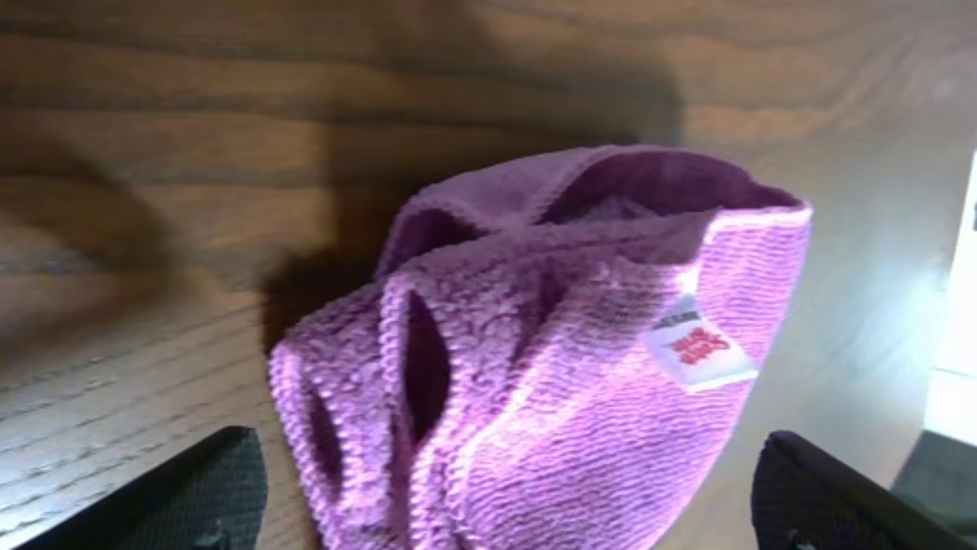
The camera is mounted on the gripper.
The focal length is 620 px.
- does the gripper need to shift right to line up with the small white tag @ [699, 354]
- Yep.
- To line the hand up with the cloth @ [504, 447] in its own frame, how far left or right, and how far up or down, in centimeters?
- Right: 0.1 cm, then down: 2.5 cm.
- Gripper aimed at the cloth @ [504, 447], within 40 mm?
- Yep.
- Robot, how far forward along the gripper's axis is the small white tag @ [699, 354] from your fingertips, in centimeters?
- About 3.6 cm.
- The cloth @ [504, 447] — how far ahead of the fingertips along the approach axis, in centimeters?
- About 2.8 cm.
